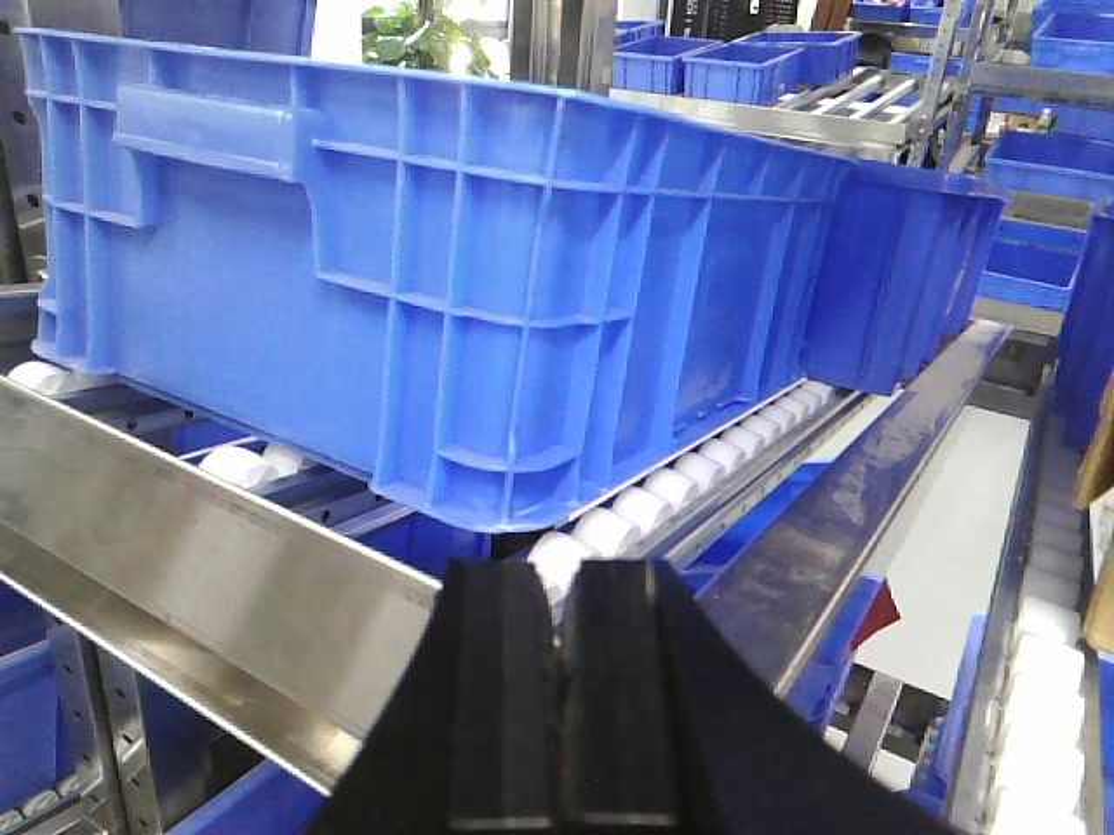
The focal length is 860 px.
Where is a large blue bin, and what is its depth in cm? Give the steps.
Position in the image: (911, 233)
Endpoints: (862, 389), (931, 172)
Size in pixels = sqrt((931 - 862)^2 + (389 - 172)^2) = 228 px
Actual size: about 16.8 cm
Distance = focal length * actual size / size in pixels = 860 * 16.8 / 228 = 63.4 cm
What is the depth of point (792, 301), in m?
0.59
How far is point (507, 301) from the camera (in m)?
0.31
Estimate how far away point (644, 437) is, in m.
0.42
